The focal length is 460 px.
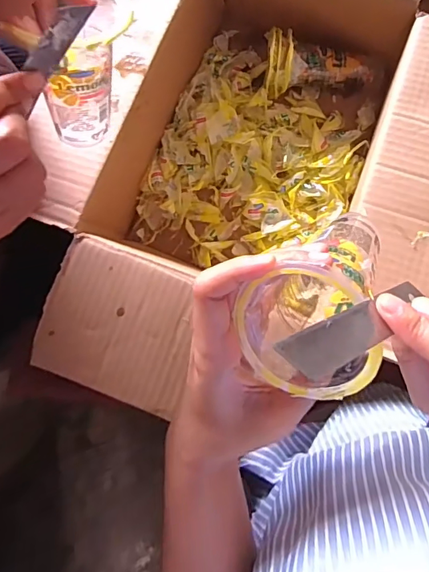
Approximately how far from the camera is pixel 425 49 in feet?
1.244

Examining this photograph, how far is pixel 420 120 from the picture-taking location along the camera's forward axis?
38.1 cm

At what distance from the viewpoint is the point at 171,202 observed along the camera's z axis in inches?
20.29

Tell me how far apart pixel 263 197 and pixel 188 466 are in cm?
29.7

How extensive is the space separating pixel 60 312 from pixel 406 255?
0.311m

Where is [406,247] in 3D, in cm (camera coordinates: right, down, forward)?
(16.9, -3.7, 38.4)

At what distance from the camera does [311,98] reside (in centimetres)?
51.2

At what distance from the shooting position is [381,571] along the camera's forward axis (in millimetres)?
240

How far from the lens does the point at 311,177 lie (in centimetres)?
50.3

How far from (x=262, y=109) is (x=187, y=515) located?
0.406 meters

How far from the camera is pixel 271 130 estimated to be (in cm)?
50.3

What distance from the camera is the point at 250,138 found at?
0.490 meters

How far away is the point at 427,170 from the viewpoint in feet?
1.247

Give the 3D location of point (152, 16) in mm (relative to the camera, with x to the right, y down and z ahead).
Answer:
(-68, -284, 437)

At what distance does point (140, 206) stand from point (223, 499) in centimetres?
33.5

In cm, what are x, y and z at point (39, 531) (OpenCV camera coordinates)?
(-37.5, 51.2, 128.8)

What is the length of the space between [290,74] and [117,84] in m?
0.188

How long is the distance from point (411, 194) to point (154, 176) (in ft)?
0.933
